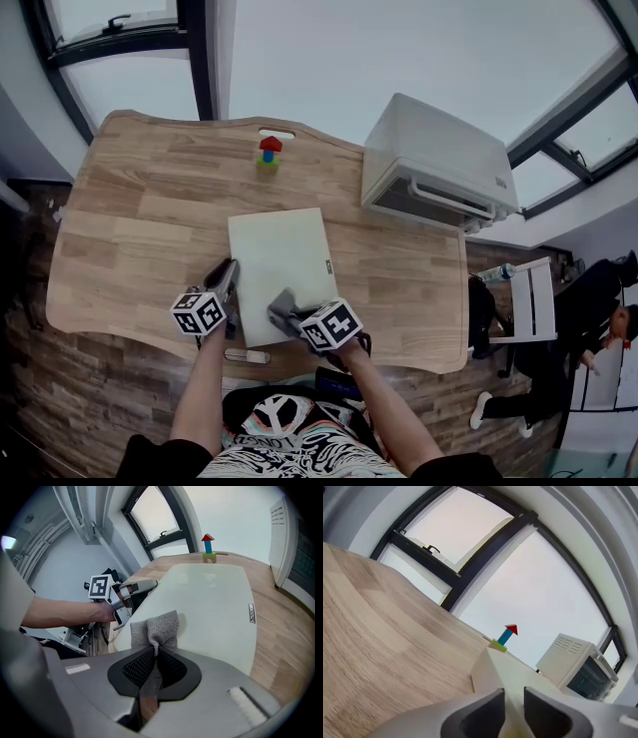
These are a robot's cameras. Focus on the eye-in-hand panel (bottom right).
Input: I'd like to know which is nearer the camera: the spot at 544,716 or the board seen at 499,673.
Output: The spot at 544,716
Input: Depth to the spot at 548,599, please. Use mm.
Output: 874 mm
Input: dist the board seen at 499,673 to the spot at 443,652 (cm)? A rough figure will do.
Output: 13 cm
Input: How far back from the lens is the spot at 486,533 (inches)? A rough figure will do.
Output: 35 in
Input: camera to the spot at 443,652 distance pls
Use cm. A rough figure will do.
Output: 21 cm
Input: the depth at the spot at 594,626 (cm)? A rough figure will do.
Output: 85 cm
